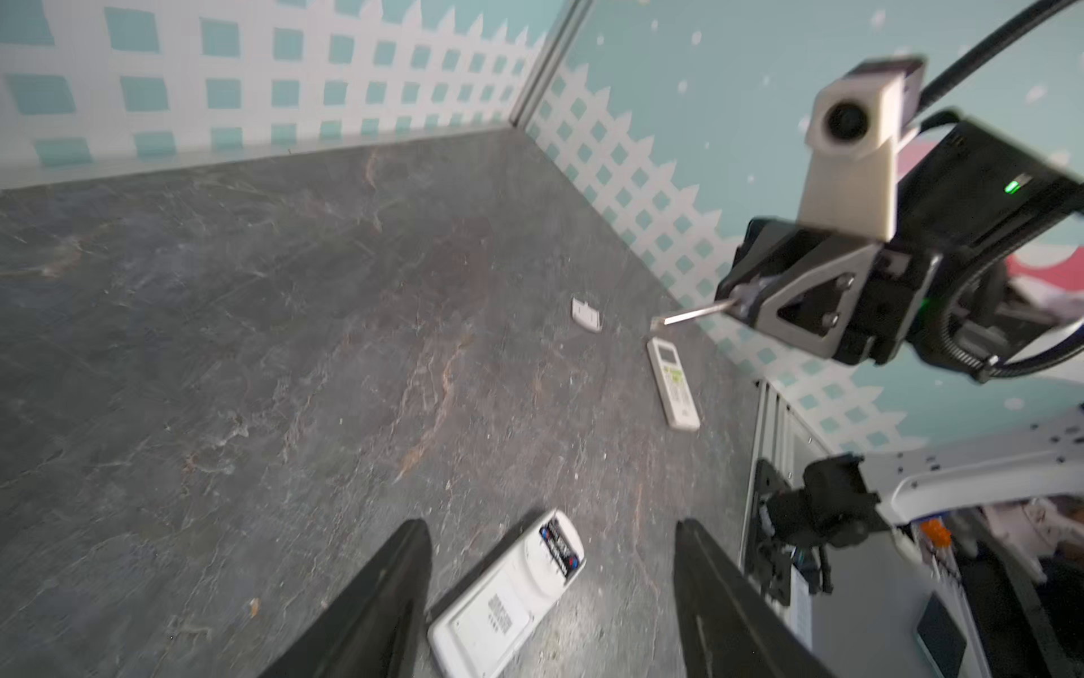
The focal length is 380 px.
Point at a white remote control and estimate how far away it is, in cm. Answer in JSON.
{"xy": [679, 405], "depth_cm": 56.0}
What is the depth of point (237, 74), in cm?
37.2
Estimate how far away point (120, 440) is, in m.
0.242
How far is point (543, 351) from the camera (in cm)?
48.7
